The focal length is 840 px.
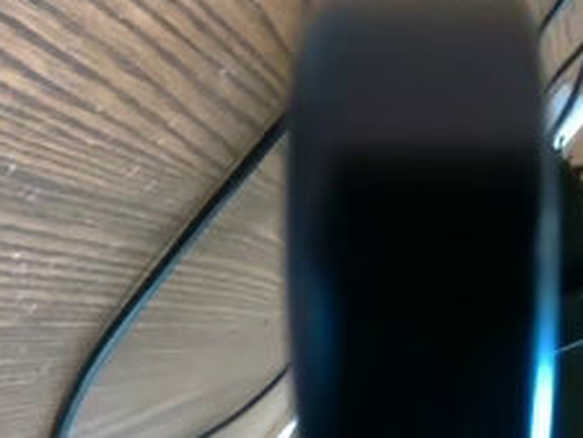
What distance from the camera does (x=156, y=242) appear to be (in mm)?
256

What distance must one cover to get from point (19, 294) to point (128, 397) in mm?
130

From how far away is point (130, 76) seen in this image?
189 mm

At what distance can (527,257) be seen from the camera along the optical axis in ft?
0.152

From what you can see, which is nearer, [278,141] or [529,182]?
[529,182]

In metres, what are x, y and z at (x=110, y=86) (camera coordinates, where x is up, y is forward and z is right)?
(0.027, 0.186, -0.036)

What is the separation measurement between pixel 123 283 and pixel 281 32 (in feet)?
0.287

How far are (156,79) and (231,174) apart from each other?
6.7cm

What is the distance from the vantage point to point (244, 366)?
17.66 inches

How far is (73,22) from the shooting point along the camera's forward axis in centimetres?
16.4

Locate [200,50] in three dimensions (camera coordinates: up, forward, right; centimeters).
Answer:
(3.8, 20.2, -1.9)

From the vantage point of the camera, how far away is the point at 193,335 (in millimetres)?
345

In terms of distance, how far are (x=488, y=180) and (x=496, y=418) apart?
0.56 inches

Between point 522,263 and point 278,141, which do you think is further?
point 278,141

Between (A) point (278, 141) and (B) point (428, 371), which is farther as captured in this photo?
(A) point (278, 141)

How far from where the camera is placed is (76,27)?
16.5 cm

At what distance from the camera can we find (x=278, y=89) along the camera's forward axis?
247 mm

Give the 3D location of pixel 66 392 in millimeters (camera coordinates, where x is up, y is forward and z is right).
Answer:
(-56, 282, -71)

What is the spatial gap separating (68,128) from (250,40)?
0.054 metres

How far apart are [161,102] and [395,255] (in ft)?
0.539

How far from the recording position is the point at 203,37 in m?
0.200
